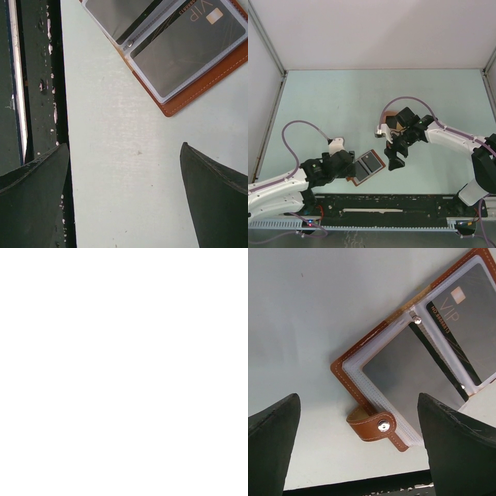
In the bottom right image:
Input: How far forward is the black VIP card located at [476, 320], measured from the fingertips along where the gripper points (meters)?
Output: 0.064 m
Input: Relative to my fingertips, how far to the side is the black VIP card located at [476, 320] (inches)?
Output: 3.7 in to the right
